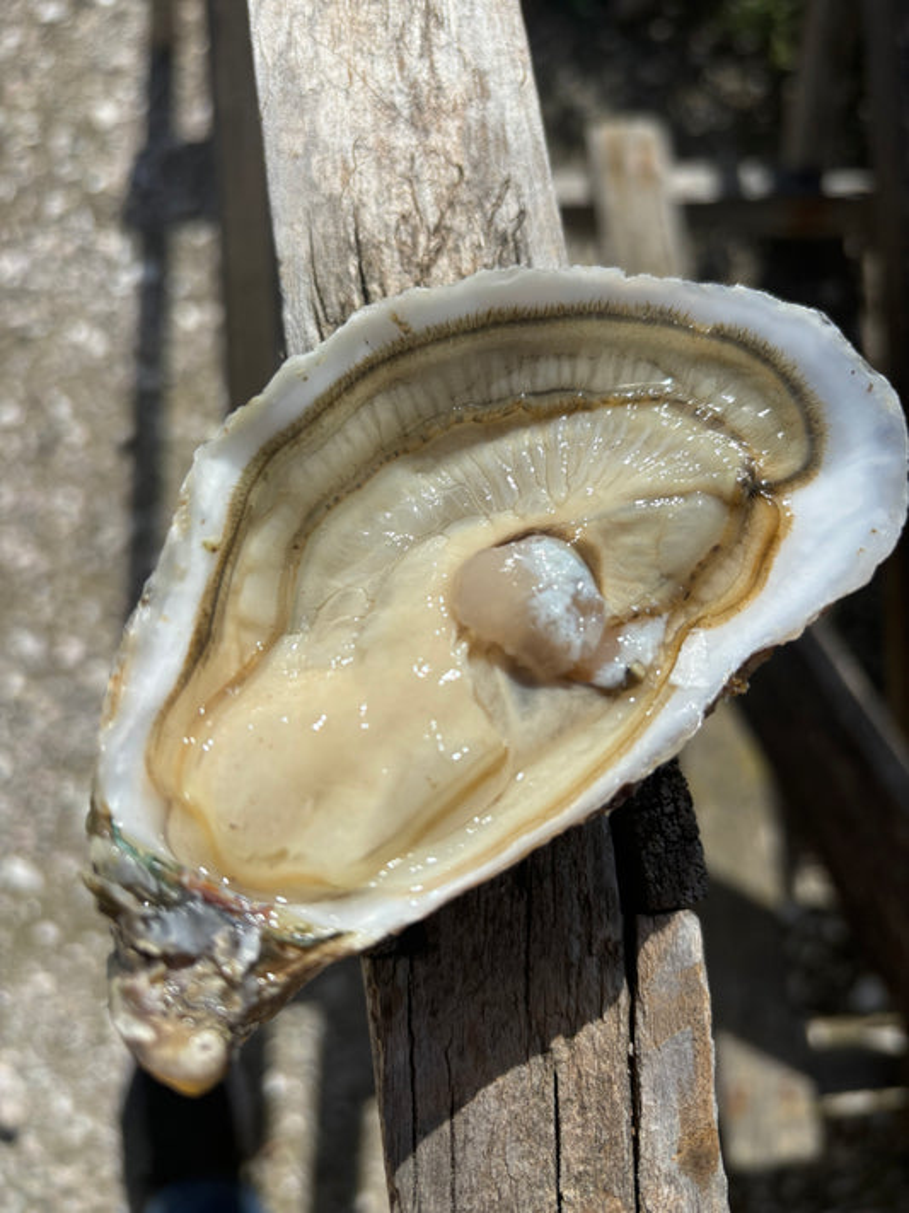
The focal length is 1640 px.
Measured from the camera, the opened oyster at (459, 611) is 6.9 in away.
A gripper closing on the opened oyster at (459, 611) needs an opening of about 2.2 in.
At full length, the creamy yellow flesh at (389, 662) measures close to 3.1 in.
